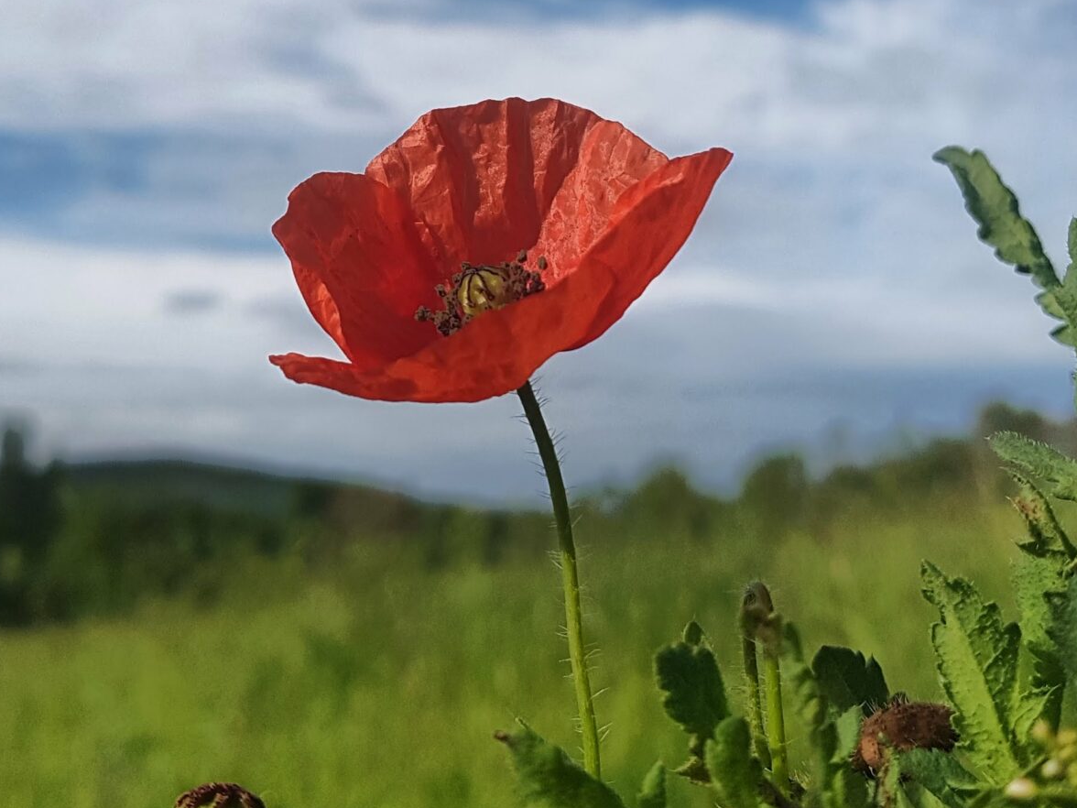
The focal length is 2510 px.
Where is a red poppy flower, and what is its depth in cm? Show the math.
Pixel: (483, 247)
Opposite edges: (276, 355), (726, 153)
Apparent span = √((726 − 276)² + (355 − 153)²) = 493 px
Physical span ≈ 7.5 cm
Distance from the camera = focal length × physical span / apparent span = 2510 × 7.5 / 493 = 38.2 cm
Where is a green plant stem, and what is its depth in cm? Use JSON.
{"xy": [581, 681], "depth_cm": 29.8}
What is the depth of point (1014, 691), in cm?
27.9
